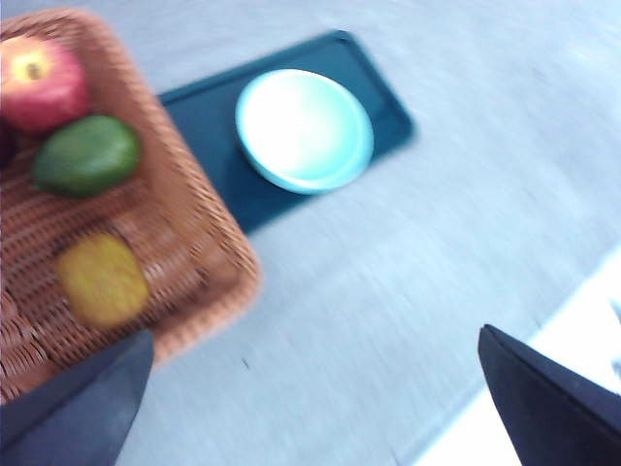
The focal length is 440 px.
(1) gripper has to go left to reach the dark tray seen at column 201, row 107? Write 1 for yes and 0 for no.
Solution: 1
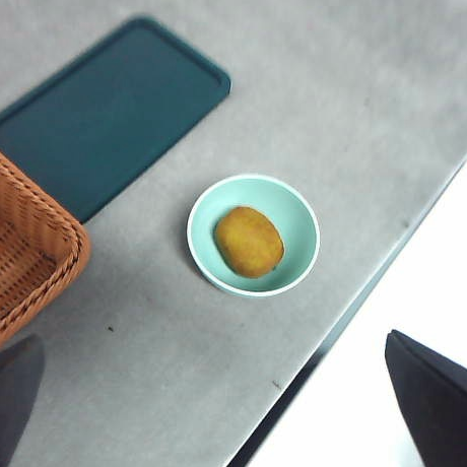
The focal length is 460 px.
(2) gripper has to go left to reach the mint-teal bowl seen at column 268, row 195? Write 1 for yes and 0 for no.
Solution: 0
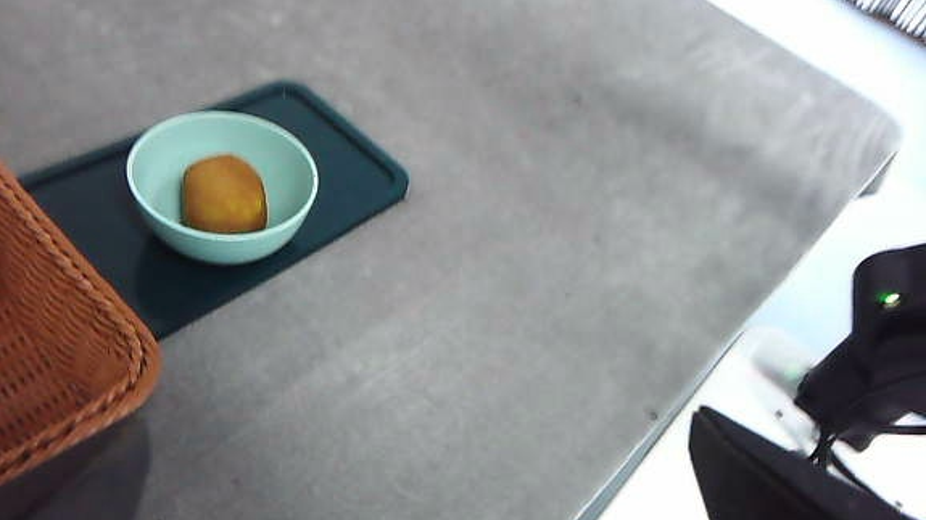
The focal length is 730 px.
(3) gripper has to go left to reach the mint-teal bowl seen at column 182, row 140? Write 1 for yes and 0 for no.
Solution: 1
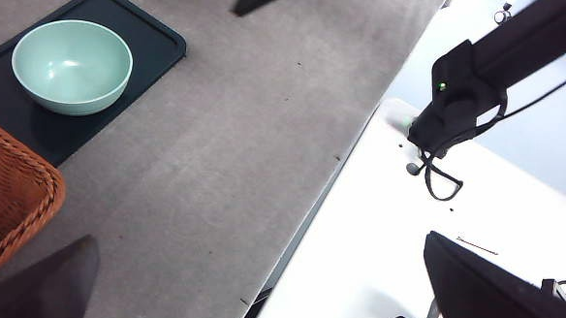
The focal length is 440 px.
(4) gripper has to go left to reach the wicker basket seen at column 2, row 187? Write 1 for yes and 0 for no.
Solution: 1
